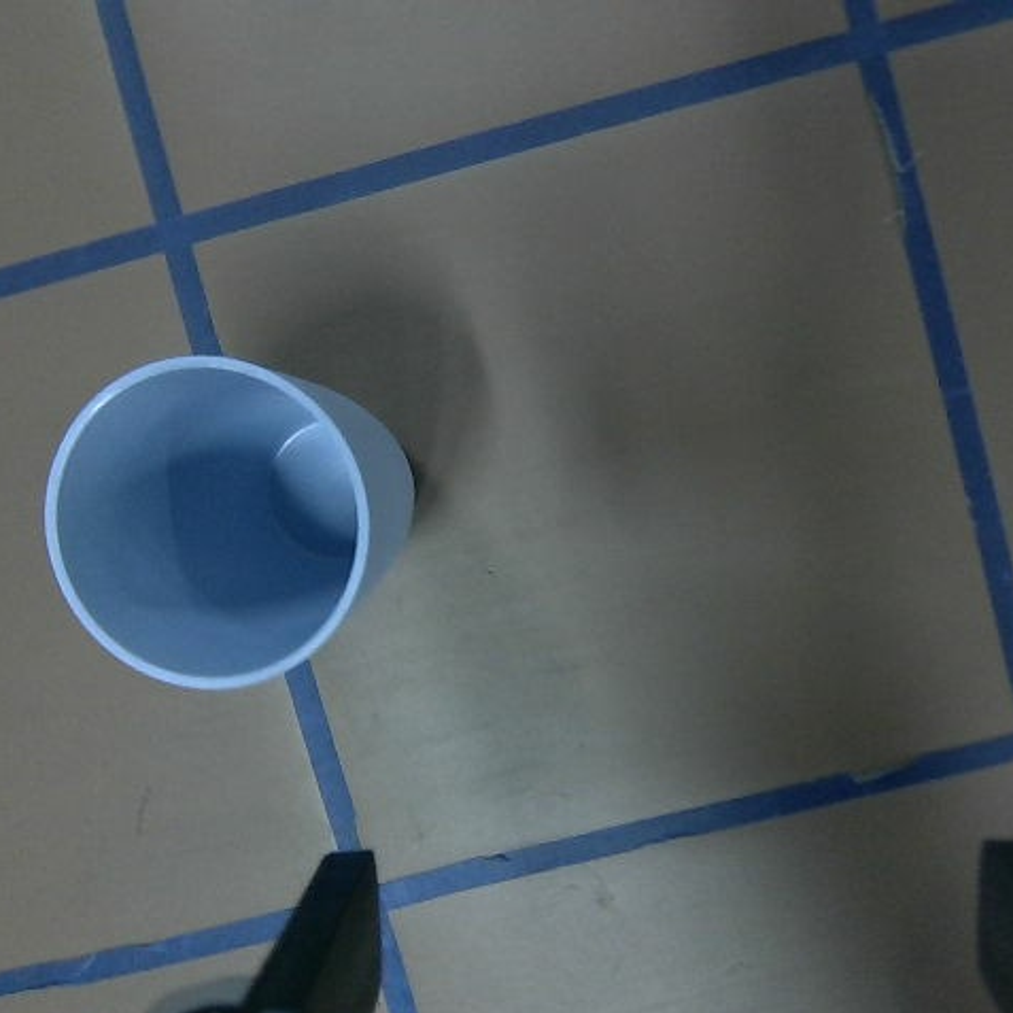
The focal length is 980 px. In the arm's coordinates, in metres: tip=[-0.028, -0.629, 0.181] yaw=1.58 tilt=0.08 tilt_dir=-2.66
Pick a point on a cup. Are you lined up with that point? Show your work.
Cup: pixel (230, 500)
Spot straight below the gripper: (655, 657)
Gap right in the picture: about -0.136 m
Gap up in the picture: about 0.057 m
Picture right, in the arm's axes = (cos(yaw), sin(yaw)) = (cos(1.58), sin(1.58)) = (-0.009, 1.000)
Picture up, in the arm's axes = (-sin(yaw), cos(yaw)) = (-1.000, -0.009)
Move = gap right * picture right + gap up * picture up = -0.136 * (-0.009, 1.000) + 0.057 * (-1.000, -0.009) = (-0.056, -0.137) m
Goal = tip + move = (-0.028, -0.629) + (-0.056, -0.137) = (-0.084, -0.766) m
Distance to move = sqrt((-0.056)^2 + (-0.137)^2) = 0.148 m
Lined up (within 0.02 m)? 0.148 >= 0.02, so no
